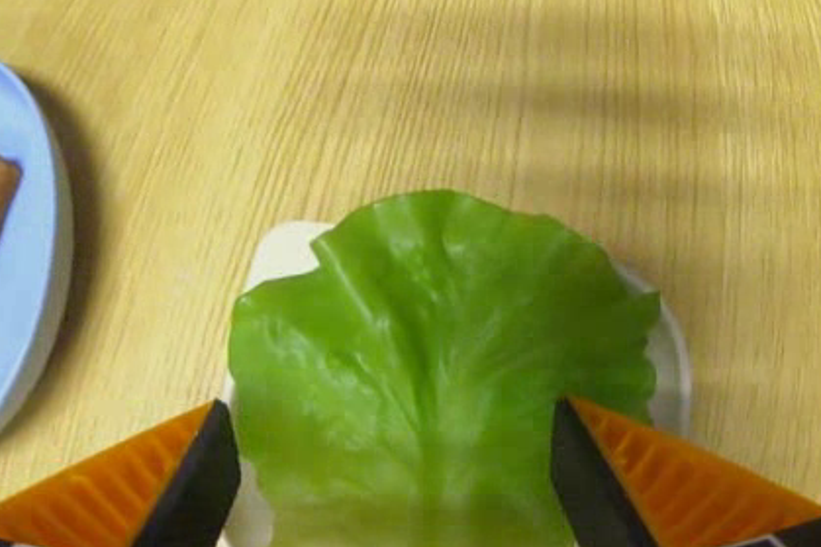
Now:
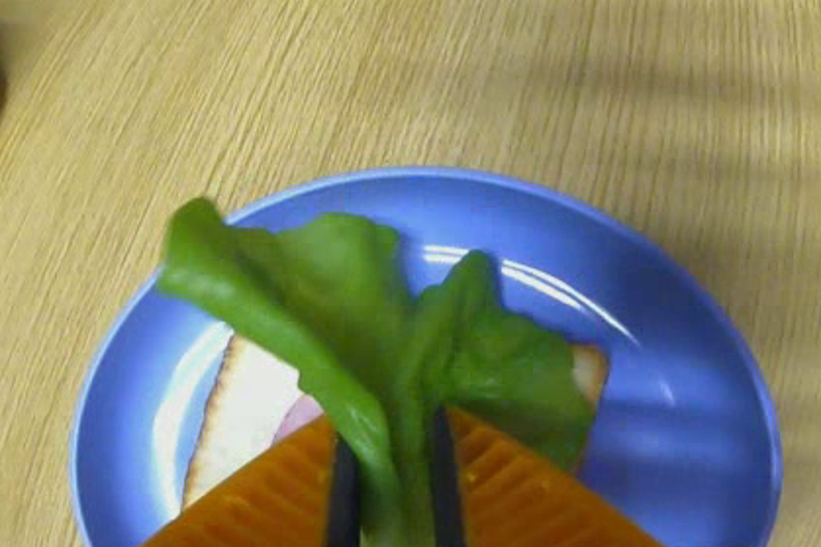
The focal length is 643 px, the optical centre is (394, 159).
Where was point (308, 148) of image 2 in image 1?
out of view
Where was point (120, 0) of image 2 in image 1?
out of view
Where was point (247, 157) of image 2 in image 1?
out of view
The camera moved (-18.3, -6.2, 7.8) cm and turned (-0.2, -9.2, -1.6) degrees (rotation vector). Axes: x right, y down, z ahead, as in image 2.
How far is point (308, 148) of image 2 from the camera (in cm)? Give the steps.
Same point in image 1: out of view, so can't triangulate
Estimated depth ≈ 25.1 cm
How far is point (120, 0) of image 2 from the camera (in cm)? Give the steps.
Same point in image 1: out of view, so can't triangulate
Estimated depth ≈ 32.5 cm
